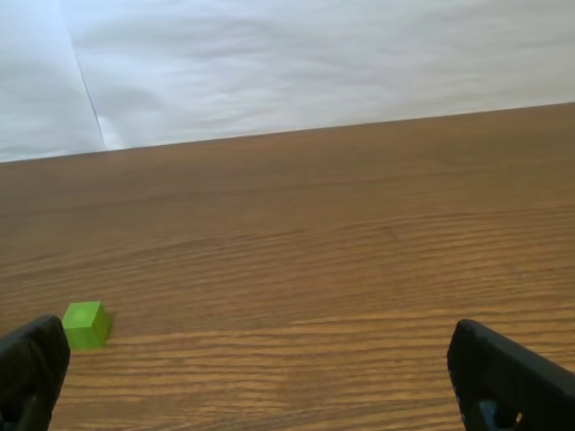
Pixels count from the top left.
Operator: In the direction the fingers point, how far is the green cube ahead of the jaws (mm)?
Robot: 131 mm.
Operator: Does aligning the hand with the green cube involve moving right? (Y/N)
Robot: N.
